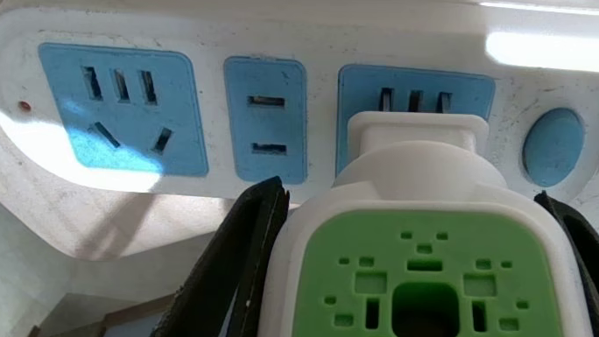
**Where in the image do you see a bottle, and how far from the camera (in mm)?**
I don't see a bottle.

